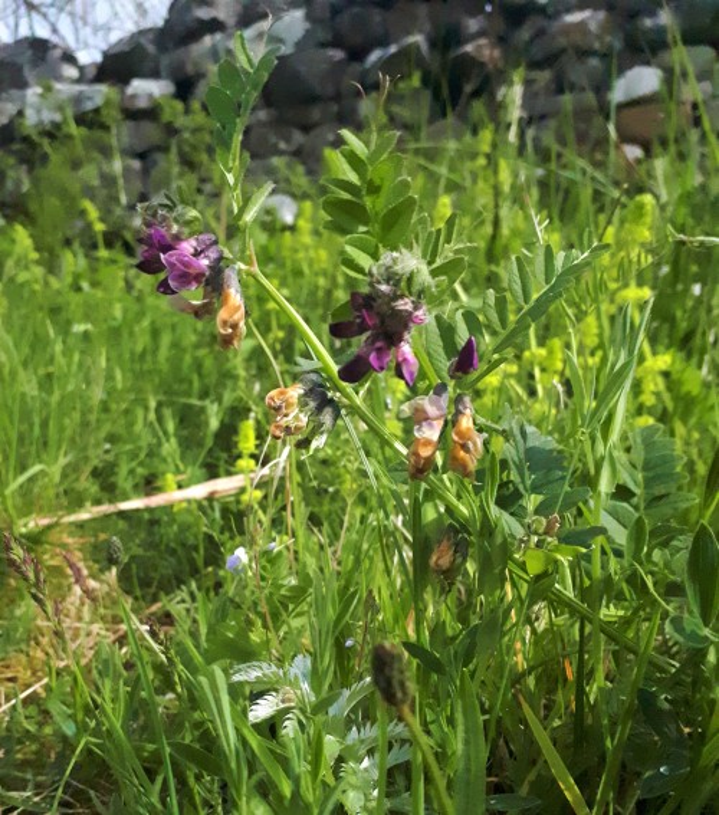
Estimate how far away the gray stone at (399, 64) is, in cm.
490.2
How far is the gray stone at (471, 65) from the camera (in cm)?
469.5
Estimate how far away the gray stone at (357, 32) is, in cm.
519.5
